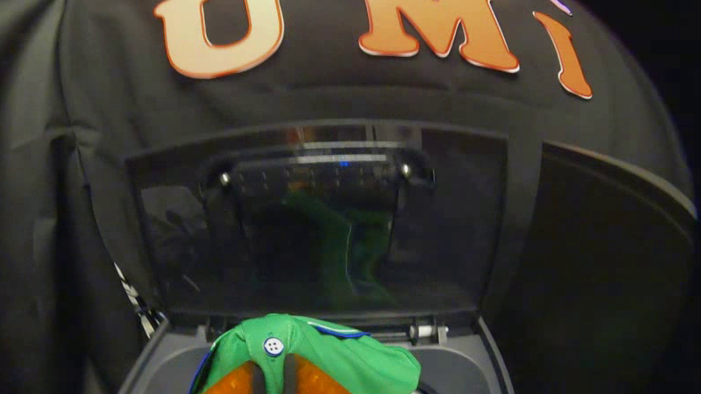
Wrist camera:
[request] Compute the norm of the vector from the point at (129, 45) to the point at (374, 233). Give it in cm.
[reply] 79.0 cm
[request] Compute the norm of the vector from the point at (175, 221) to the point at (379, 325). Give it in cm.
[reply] 24.0 cm
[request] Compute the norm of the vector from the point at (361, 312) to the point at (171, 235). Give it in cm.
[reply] 21.3 cm
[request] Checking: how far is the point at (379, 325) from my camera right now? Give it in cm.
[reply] 27.9 cm
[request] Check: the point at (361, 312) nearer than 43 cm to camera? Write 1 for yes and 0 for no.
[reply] 1
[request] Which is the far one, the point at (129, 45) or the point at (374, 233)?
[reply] the point at (129, 45)
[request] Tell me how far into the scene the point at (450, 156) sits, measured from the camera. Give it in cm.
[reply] 24.8 cm
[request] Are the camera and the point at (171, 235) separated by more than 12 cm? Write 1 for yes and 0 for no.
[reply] 1
